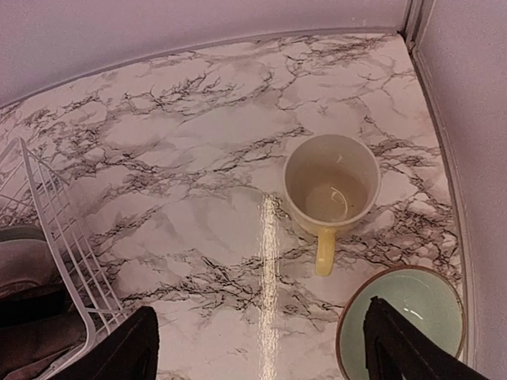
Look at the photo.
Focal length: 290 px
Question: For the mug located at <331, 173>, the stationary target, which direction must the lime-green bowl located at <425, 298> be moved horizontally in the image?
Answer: left

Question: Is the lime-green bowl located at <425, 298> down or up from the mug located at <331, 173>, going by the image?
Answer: down

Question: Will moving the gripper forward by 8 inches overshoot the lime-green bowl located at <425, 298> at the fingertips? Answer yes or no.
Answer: yes

